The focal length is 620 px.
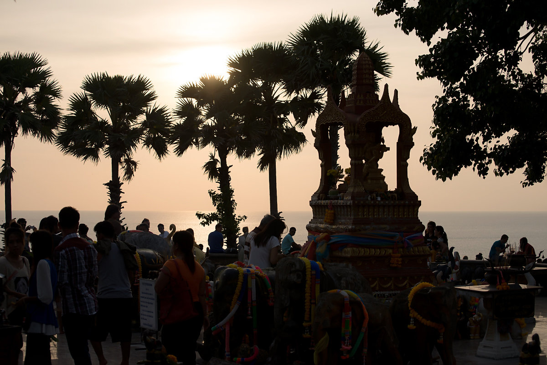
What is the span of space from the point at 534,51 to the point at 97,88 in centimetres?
1621

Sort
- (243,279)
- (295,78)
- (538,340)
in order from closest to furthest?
(538,340), (243,279), (295,78)

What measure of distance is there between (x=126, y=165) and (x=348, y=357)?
2039cm

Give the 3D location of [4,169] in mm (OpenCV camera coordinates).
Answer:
(-10736, -510, 24938)

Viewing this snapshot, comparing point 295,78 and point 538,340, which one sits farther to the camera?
point 295,78

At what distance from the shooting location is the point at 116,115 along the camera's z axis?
2405 cm

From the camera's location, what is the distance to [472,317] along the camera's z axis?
33.3ft

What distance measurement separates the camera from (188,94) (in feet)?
82.8

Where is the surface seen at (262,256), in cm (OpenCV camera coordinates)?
(-16, 103, 869)

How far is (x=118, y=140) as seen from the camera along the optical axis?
2411 cm

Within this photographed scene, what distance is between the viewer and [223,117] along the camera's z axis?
949 inches

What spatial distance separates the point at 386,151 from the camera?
39.1 ft

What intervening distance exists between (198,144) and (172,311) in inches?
766

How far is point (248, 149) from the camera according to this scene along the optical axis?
80.2ft

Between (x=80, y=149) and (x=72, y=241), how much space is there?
1866 centimetres

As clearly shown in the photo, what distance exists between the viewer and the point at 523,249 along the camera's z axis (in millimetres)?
15508

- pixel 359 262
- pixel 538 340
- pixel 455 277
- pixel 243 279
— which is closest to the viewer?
pixel 538 340

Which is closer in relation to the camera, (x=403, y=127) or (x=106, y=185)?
(x=403, y=127)

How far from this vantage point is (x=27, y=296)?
21.2ft

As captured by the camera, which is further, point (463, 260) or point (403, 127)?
point (463, 260)

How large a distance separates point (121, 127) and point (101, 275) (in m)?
18.0

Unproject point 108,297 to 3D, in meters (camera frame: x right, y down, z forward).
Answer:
(-1.89, 1.32, 7.13)

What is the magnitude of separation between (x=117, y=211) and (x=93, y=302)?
2461 mm
